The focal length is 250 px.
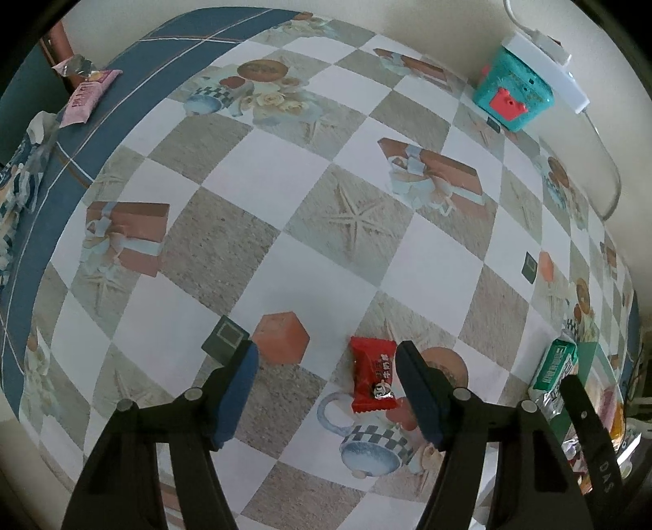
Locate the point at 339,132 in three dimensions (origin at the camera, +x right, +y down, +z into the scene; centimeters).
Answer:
(1.1, -11.2, 16.5)

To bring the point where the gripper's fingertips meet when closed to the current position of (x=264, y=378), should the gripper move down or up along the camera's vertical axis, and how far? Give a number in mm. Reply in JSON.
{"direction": "down", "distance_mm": 20}

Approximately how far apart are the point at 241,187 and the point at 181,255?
0.190 ft

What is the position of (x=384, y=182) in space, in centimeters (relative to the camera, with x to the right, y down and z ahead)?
(4.1, -6.8, 16.1)

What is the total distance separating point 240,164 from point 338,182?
6.9cm

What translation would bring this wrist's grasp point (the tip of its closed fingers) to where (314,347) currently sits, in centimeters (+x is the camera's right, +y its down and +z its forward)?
(-0.6, 0.3, 0.6)

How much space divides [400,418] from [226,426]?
0.114 meters

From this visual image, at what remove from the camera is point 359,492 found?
0.401 feet

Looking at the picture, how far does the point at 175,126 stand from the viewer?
15.0 cm

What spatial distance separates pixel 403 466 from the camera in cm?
12.9

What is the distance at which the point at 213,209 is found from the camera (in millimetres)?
143

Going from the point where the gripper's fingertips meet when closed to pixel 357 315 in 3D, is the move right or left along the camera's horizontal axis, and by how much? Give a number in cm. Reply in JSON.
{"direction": "right", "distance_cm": 1.9}

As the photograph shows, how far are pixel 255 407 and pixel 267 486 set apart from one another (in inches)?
2.37

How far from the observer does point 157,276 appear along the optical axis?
131 mm

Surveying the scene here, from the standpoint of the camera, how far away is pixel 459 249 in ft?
0.524

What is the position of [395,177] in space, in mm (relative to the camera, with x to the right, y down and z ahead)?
(50, -73, 163)

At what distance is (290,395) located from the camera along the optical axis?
13.0 cm

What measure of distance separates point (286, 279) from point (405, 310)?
74mm

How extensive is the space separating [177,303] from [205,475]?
115 mm

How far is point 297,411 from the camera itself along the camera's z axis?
129 mm

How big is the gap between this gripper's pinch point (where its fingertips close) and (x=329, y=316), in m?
0.018

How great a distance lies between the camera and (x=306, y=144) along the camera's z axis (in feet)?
0.523

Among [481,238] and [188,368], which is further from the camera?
[481,238]

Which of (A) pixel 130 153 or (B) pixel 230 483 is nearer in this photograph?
(B) pixel 230 483
